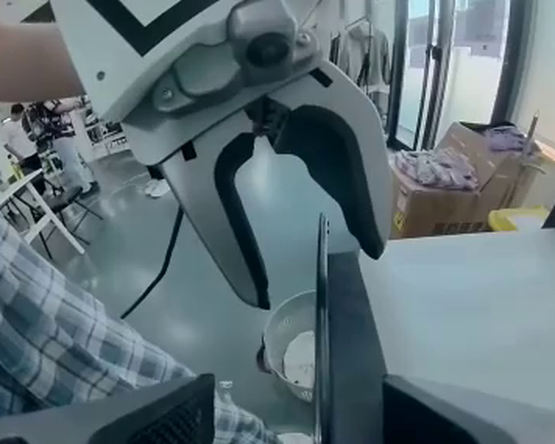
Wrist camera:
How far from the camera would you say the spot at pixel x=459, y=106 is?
168.5 cm.
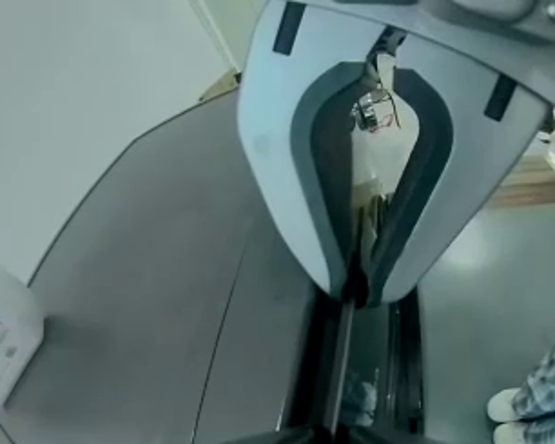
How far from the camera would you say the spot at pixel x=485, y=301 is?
84.4 cm.
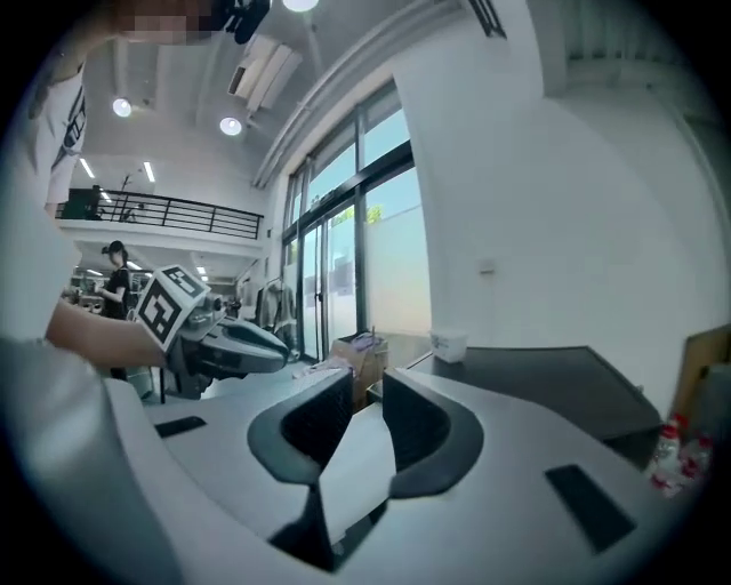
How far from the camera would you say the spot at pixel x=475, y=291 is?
98.1 cm.
